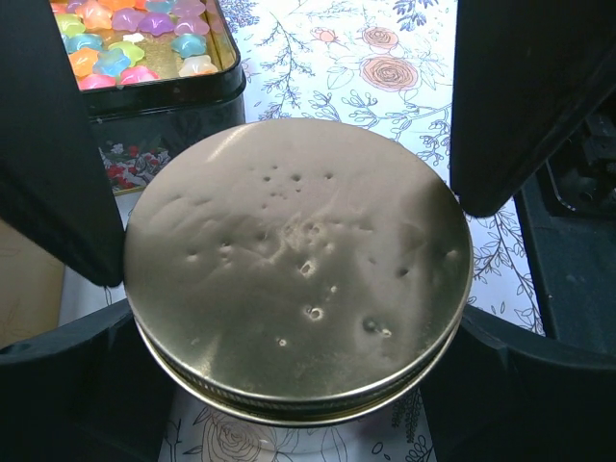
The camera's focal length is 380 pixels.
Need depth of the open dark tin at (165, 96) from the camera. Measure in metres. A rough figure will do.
0.14 m.
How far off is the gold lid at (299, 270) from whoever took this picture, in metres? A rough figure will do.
0.08 m.
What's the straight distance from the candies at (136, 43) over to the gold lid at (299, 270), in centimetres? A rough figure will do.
22 cm.
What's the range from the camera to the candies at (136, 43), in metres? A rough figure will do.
0.23 m.
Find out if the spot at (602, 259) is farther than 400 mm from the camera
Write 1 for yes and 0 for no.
0
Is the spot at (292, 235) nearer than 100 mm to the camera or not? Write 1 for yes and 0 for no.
1
